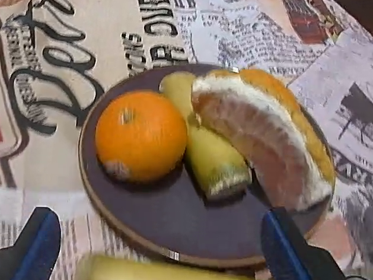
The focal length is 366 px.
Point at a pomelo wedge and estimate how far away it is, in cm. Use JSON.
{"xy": [271, 141], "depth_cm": 22.5}
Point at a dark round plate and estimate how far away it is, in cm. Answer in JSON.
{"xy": [162, 218], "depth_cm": 23.3}
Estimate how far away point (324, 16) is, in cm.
50.2
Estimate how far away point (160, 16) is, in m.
0.439
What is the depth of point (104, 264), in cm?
18.5
